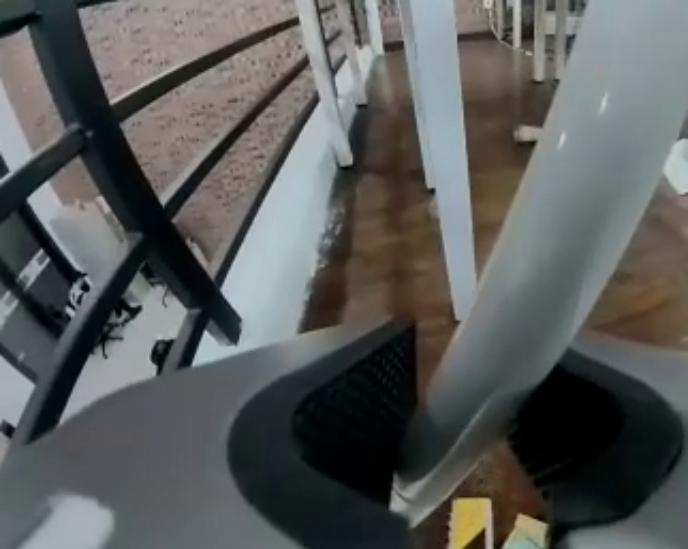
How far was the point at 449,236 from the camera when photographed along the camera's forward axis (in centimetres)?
49.3

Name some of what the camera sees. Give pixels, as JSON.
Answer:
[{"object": "white broom pole", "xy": [612, 50]}]

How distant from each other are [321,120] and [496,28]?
2.239 m

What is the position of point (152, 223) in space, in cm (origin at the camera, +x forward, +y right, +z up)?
(48.6, -29.4, 6.2)

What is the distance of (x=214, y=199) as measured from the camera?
13.504ft

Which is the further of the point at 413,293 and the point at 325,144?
the point at 325,144

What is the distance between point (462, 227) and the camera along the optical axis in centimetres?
48.0

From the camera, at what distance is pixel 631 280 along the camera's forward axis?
0.585 m

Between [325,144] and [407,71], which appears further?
[407,71]

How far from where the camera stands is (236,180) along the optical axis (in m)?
3.871

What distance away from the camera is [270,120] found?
3.240 metres

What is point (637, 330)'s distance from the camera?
1.732 ft

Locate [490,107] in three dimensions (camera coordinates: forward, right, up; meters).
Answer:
(1.263, 0.677, 0.772)

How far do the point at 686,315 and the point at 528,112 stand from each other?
3.640 ft

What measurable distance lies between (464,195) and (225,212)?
4.247m

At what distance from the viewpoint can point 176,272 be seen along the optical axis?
53.9cm

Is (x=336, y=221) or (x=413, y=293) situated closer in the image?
(x=413, y=293)

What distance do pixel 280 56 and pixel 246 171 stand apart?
4.722 ft
